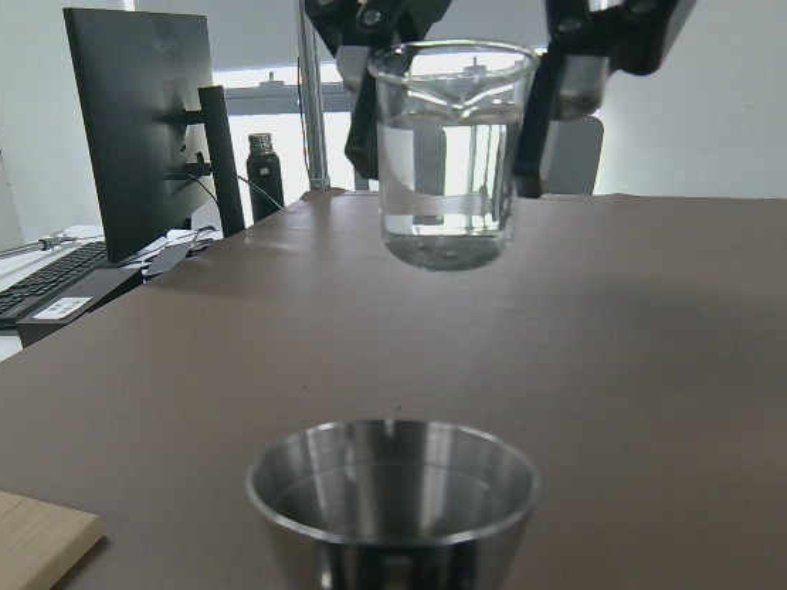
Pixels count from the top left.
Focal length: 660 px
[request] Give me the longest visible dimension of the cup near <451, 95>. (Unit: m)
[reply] 0.072 meters
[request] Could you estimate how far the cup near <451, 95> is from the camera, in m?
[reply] 0.200 meters
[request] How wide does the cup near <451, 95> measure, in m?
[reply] 0.044 meters
